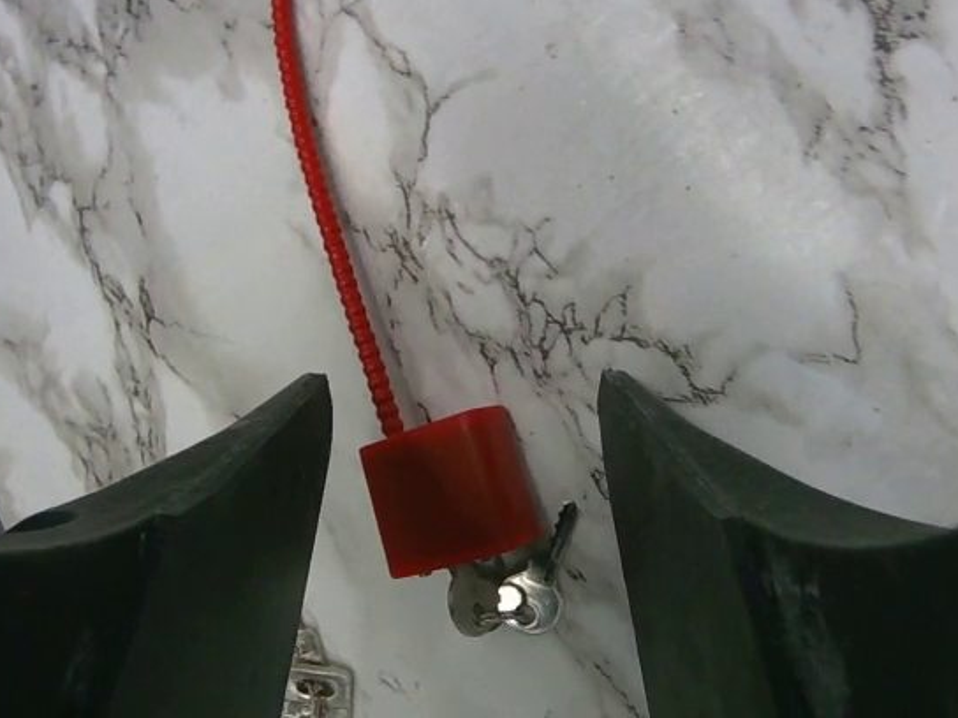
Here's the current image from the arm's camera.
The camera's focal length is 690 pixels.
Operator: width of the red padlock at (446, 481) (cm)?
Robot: approx. 3.5 cm
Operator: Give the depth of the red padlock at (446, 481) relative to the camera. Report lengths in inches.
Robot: approx. 5.8 in
